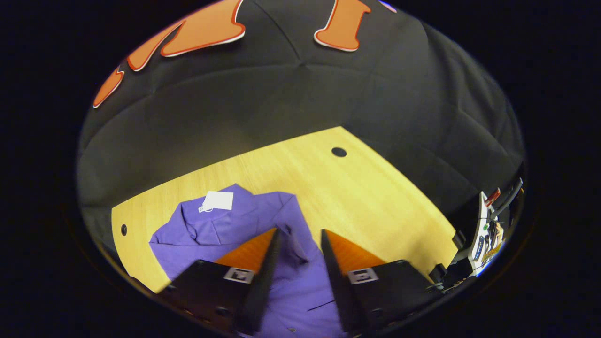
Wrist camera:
Q1. I need to know which is nearer the camera, the spot at (419, 216) or the spot at (289, 272). Reply in plain English.
A1. The spot at (419, 216) and the spot at (289, 272) differ in depth, and the closer of them is the spot at (289, 272).

Q2. What's the camera depth reading for the pale wooden desk seen at (375, 197)? Roughly is fine. Reply in plain English.
A2. The pale wooden desk seen at (375, 197) lies at roughly 0.42 m from the camera.

Q3. Give me the depth of the spot at (305, 226). Roughly is fine. Reply in plain English.
A3. The spot at (305, 226) has a depth from the camera of 0.33 m.

Q4. which one closer to camera, the spot at (357, 180) or the spot at (242, 221)? Reply in plain English.
A4. Of the spot at (357, 180) and the spot at (242, 221), nearest the camera position is the spot at (242, 221).

